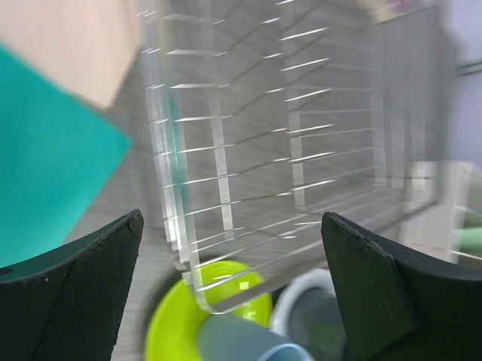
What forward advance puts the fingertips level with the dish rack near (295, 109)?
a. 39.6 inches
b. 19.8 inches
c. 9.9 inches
c. 9.9 inches
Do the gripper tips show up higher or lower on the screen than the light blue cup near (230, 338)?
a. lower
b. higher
b. higher
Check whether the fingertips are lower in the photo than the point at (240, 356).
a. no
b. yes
a. no
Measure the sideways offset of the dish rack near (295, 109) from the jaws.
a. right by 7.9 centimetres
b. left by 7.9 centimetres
a. right by 7.9 centimetres
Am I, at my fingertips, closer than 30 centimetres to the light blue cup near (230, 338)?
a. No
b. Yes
b. Yes
